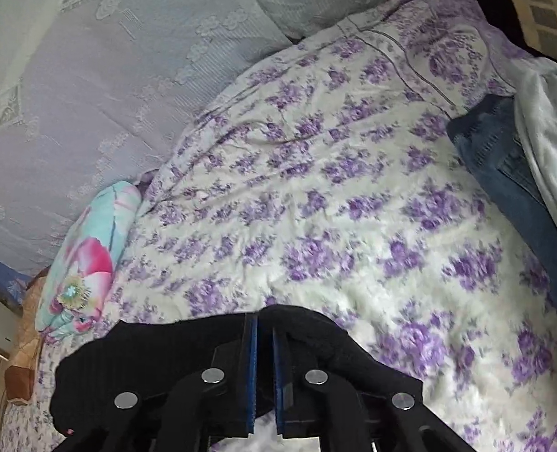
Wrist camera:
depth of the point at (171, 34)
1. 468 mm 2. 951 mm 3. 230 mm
1. 468 mm

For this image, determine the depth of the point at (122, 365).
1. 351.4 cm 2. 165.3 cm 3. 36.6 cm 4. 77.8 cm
3. 36.6 cm

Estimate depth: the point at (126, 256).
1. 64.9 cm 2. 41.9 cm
1. 64.9 cm

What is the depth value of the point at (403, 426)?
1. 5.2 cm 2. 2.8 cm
1. 5.2 cm

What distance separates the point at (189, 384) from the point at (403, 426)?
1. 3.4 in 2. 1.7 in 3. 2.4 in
3. 2.4 in

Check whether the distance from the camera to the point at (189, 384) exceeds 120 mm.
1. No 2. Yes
1. No

